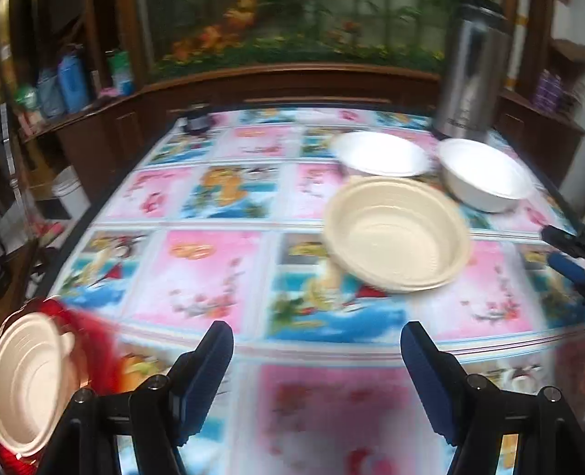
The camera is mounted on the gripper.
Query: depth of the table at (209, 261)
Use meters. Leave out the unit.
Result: 0.287
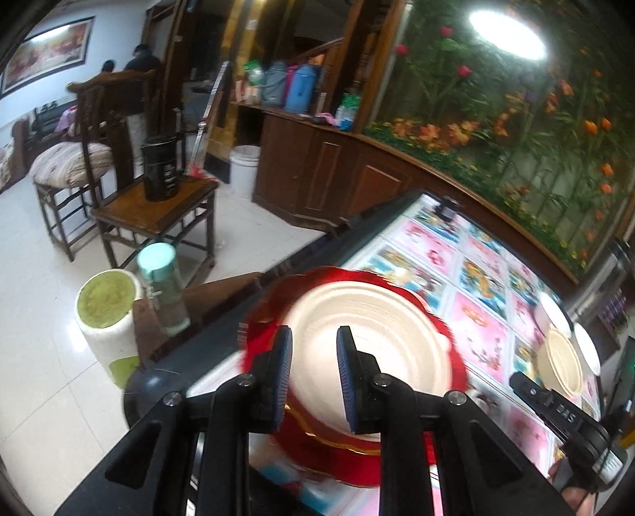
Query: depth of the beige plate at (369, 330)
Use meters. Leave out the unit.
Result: 0.197
